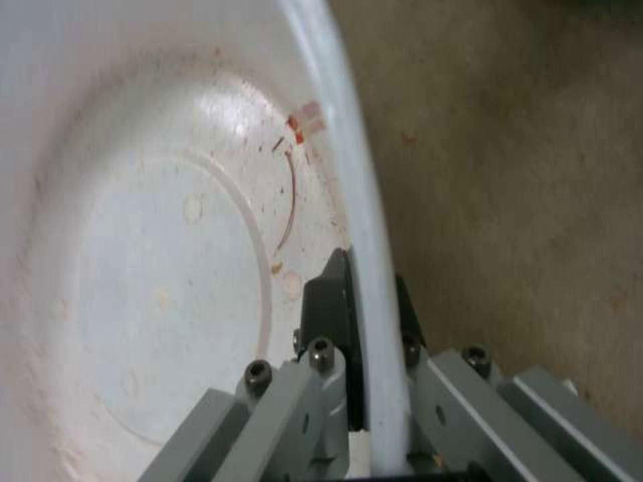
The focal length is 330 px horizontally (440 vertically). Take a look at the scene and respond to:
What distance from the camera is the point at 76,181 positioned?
7.02 inches

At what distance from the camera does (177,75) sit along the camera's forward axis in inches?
6.52

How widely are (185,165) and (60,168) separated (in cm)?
7.0

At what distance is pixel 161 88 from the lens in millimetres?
167

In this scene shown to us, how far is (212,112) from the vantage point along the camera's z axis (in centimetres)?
16.7

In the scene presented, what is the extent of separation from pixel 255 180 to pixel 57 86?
0.105m

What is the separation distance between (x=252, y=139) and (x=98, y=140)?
3.33 inches

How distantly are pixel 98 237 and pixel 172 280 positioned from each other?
0.049m

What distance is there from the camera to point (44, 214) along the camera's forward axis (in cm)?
18.1

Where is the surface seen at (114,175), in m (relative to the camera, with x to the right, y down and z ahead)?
(-0.113, -0.028, 0.178)

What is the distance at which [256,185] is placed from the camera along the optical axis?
17.1 centimetres

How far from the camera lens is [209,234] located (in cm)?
17.4

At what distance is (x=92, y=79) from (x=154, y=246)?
70mm

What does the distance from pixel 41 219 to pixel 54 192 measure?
0.049 feet

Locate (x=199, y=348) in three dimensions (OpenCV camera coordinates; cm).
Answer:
(-6.5, 4.2, 17.4)

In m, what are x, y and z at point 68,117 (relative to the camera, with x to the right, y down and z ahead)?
(-0.131, -0.049, 0.168)

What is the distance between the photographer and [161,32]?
16.1cm

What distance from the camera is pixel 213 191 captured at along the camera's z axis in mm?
173
